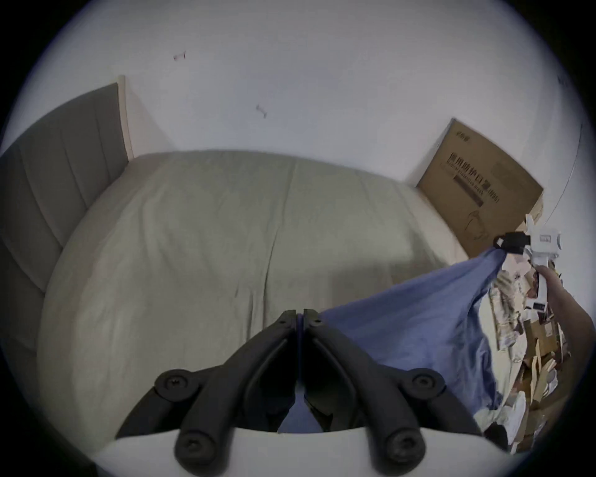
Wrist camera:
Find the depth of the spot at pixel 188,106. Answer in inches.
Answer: Somewhere near 17.6 in.
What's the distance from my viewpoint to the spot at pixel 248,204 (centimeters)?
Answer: It's 41.7 cm away.
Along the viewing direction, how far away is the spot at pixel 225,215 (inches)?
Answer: Estimated at 14.8 in.
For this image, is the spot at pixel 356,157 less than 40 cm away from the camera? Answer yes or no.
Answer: No.
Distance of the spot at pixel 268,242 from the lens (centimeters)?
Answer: 35.3 cm from the camera.
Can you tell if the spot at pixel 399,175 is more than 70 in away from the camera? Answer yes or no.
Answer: No.
